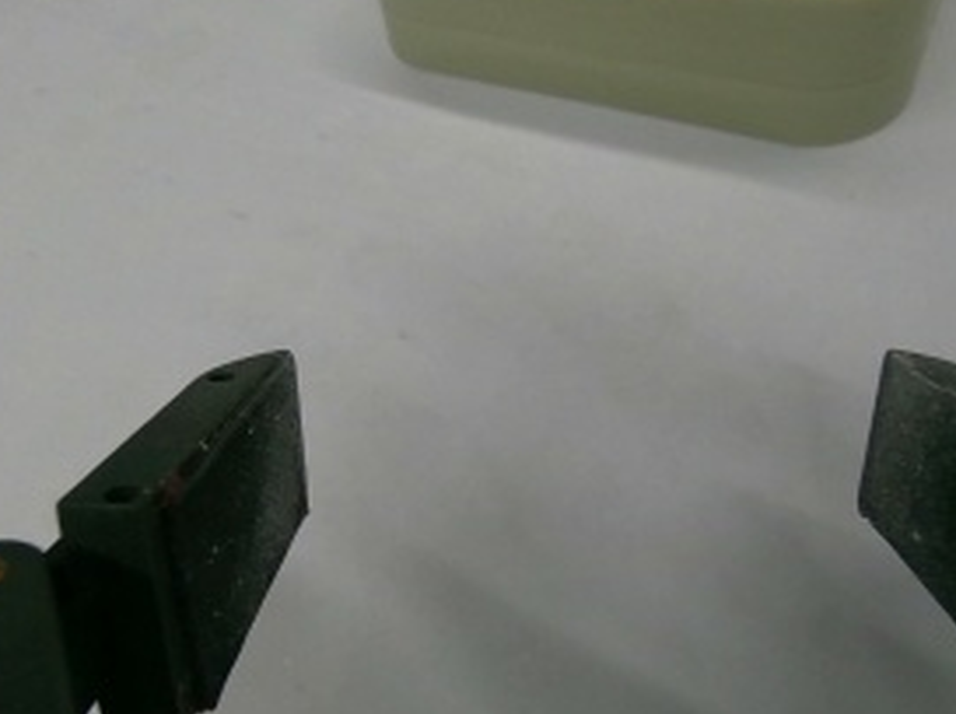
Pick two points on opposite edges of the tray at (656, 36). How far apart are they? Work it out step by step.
True span: about 11.4 cm
Edges: (393, 47), (926, 47)
Apparent span = 926 - 393 = 533 px
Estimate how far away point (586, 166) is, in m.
0.160
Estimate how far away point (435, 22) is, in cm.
17.0
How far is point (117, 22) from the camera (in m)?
0.217
